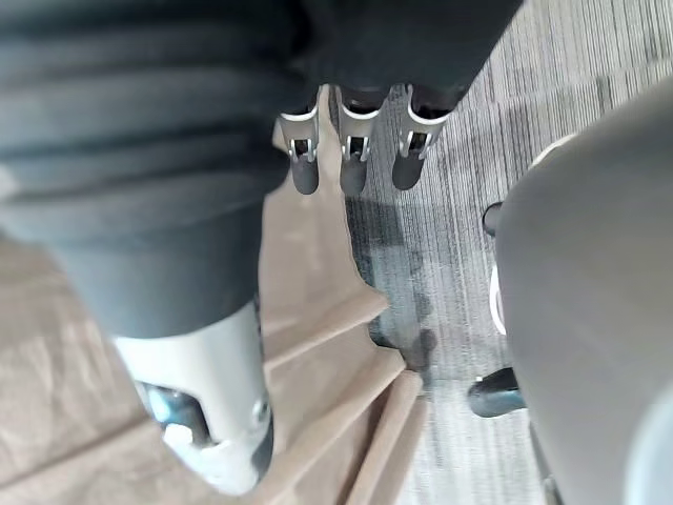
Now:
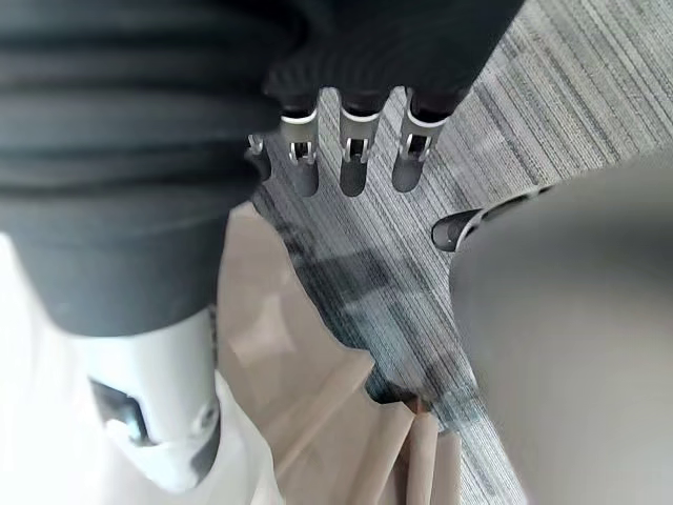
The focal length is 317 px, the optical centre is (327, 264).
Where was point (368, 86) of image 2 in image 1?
on the gripper
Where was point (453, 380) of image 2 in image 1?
[444, 357]
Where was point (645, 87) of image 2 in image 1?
out of view
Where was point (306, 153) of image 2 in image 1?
on the gripper
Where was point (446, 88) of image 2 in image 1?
on the gripper
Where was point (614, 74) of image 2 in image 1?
out of view
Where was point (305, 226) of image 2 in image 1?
hidden
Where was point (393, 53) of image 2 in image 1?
on the gripper
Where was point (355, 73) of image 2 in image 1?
on the gripper
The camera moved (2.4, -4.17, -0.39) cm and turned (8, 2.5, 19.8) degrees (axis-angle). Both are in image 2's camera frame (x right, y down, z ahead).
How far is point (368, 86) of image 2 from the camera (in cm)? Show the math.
Match in image 1: it moves with the camera, so can't triangulate
Depth by eye ≈ 7.5 cm
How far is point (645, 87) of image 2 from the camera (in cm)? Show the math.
Match in image 1: out of view, so can't triangulate
Depth by eye ≈ 51.2 cm
